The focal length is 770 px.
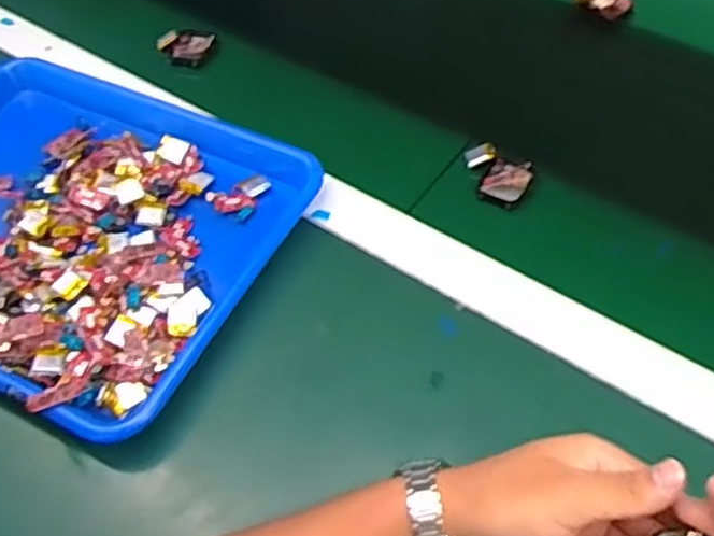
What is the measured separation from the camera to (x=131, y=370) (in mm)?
499

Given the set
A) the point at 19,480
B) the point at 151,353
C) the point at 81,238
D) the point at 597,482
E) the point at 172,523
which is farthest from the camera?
the point at 19,480

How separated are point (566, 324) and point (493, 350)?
58 millimetres

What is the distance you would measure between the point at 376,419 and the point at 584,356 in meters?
0.138

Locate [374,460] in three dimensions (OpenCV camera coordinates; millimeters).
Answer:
(12, 115, 478)

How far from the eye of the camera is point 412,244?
22.47 inches

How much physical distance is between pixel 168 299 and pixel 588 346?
0.925 feet

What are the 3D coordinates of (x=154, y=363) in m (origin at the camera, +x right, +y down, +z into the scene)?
(-0.129, 0.059, 0.504)

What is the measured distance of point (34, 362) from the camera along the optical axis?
0.496 meters

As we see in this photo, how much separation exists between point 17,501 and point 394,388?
13.99 inches

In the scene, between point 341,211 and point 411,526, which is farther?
point 341,211

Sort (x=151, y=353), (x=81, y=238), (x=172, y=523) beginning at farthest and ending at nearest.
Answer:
(x=81, y=238), (x=151, y=353), (x=172, y=523)

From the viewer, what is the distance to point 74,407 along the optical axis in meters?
0.477

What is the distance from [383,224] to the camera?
0.577 m

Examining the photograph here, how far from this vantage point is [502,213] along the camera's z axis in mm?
562

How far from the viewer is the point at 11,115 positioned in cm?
67.1

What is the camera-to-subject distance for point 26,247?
56.4 centimetres

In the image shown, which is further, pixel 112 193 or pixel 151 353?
pixel 112 193

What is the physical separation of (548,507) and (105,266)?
0.340m

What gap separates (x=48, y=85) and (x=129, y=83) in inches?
4.34

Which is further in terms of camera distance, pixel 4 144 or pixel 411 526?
pixel 4 144

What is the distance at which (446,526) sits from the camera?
379 mm

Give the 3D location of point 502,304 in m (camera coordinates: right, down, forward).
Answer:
(0.101, 0.024, 0.530)
